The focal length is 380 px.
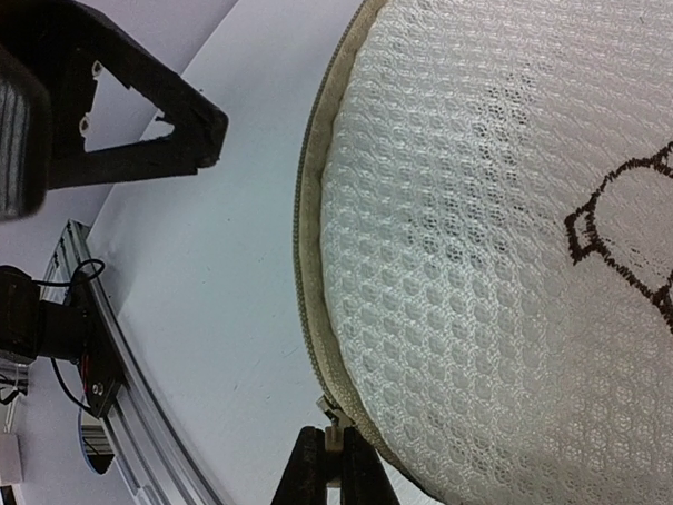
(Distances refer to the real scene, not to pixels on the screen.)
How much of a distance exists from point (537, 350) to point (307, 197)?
2.33 inches

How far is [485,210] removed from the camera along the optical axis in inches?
2.73

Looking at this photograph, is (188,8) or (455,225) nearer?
(455,225)

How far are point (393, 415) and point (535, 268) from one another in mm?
40

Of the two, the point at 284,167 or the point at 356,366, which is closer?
the point at 356,366

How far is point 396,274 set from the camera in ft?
0.252

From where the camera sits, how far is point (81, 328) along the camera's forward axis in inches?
13.85

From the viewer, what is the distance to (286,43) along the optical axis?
35.1 centimetres

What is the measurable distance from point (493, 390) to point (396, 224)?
1.51 inches

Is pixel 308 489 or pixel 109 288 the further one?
pixel 109 288

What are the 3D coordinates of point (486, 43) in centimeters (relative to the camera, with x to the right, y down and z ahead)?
(3.3, -4.5, 7.1)

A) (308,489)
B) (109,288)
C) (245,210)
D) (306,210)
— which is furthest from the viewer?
(109,288)

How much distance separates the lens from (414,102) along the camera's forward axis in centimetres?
7.8

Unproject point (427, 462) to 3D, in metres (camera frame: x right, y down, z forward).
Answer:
(0.018, 0.041, 0.066)

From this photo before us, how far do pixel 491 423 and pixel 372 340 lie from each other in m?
0.029

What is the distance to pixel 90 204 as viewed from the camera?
0.482m

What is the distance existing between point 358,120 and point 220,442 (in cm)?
25.9

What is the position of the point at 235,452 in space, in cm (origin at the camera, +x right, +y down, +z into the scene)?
(-7.3, 14.5, 24.5)

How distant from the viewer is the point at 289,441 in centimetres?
22.6

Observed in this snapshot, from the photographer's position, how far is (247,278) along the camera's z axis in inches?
11.16

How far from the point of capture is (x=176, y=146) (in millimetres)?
97

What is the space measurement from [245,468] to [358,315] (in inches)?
8.72

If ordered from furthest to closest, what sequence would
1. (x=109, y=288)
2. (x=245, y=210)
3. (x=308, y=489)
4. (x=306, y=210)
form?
(x=109, y=288) → (x=245, y=210) → (x=306, y=210) → (x=308, y=489)
